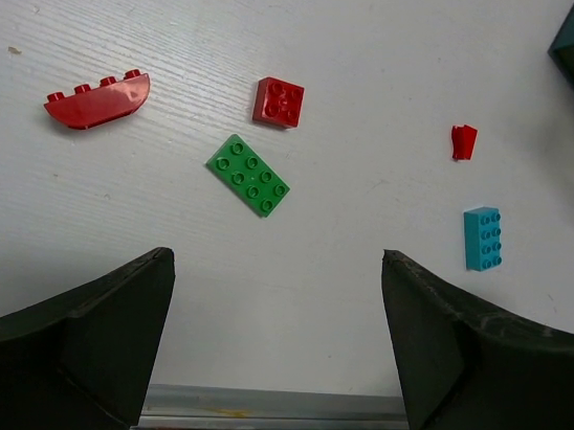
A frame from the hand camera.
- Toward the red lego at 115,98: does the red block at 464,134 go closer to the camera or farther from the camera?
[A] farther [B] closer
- [B] closer
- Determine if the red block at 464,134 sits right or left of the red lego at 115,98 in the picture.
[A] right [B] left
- [A] right
